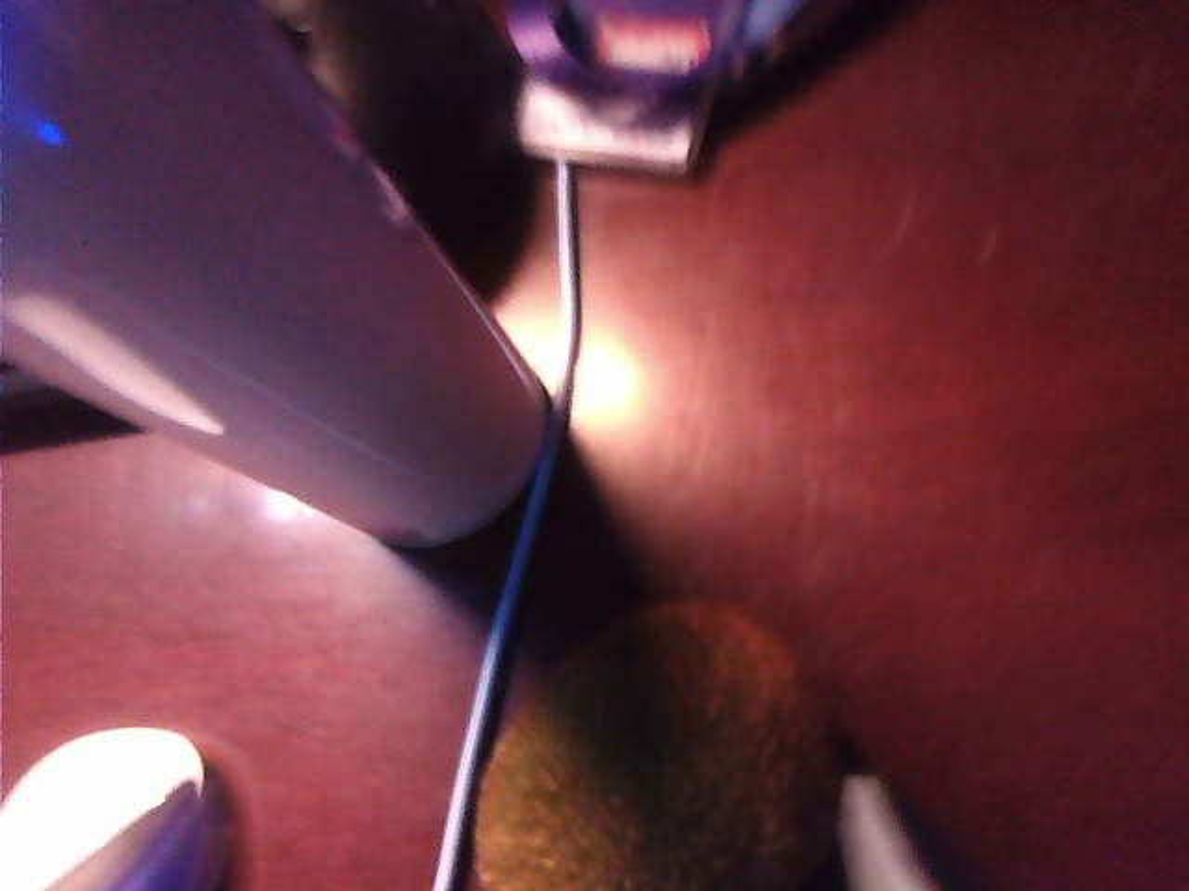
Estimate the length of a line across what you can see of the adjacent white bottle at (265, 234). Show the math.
Actual span ≈ 6.4 cm
Opposite edges: (171, 437), (329, 99)
Span in pixels = sqrt((329 - 171)^2 + (437 - 99)^2) = 373 px
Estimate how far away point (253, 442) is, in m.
0.155
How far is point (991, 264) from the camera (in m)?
0.211
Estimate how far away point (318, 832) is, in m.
0.199
